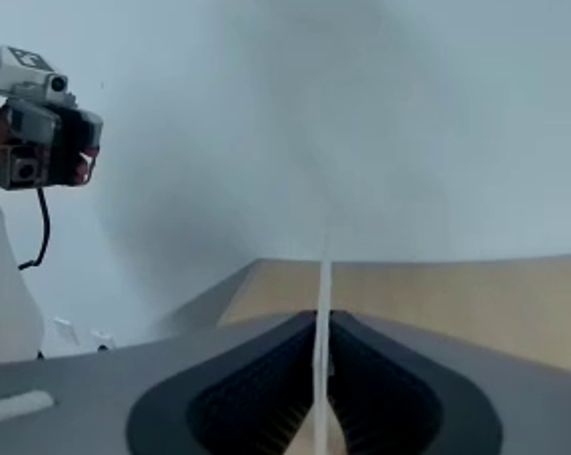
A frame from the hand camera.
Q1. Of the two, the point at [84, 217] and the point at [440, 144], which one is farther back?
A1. the point at [84, 217]

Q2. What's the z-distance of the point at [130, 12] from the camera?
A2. 46.0 cm

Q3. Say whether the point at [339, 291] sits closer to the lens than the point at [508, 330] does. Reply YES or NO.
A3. NO

